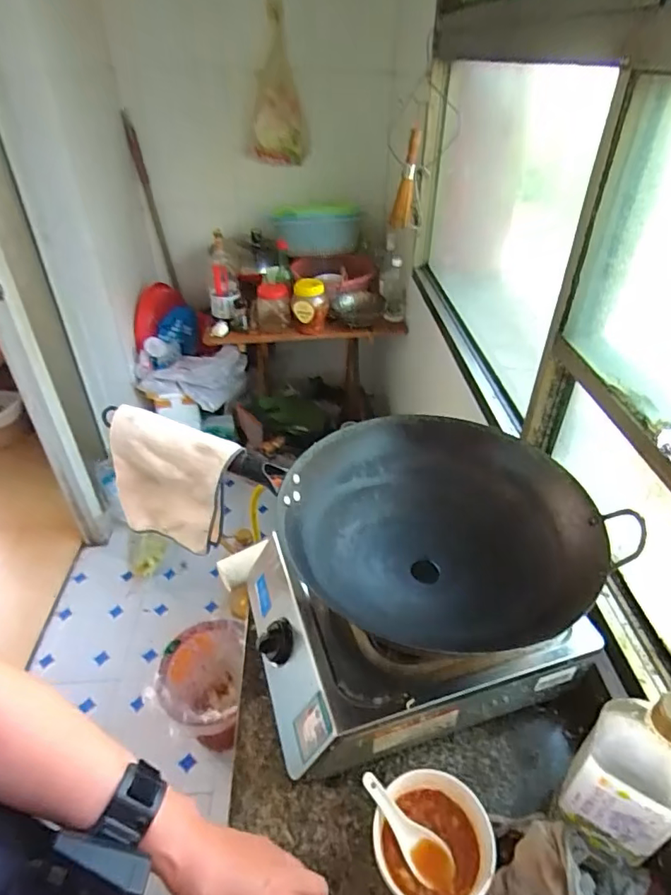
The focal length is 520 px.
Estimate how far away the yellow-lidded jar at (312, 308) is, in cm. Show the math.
Edges: (310, 277), (310, 333)
Actual span across the line of sight ≈ 17.8 cm
Span in pixels = 333 − 277 = 56 px
Depth = focal length × actual span / span in pixels = 520 × 17.8 / 56 = 165.3 cm
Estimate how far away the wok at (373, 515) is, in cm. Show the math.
Edges: (123, 515), (648, 532)
Actual span across the line of sight ≈ 63.3 cm
Span in pixels = √((648 − 123)² + (532 − 515)²) = 525 px
Depth = focal length × actual span / span in pixels = 520 × 63.3 / 525 = 62.7 cm
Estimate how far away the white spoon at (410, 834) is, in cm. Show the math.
Edges: (371, 772), (448, 894)
Actual span across the line of sight ≈ 14.4 cm
Span in pixels = √((448 − 371)² + (894 − 772)²) = 144 px
Depth = focal length × actual span / span in pixels = 520 × 14.4 / 144 = 52.0 cm
